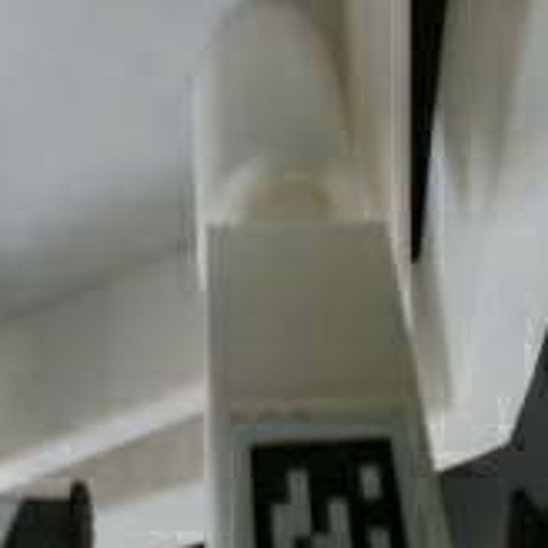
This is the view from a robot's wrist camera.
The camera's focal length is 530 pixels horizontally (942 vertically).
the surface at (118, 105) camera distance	11.8 centimetres
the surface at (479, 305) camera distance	12.3 centimetres
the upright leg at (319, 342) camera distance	7.9 centimetres
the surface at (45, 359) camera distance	13.9 centimetres
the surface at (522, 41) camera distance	9.0 centimetres
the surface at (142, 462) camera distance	14.6 centimetres
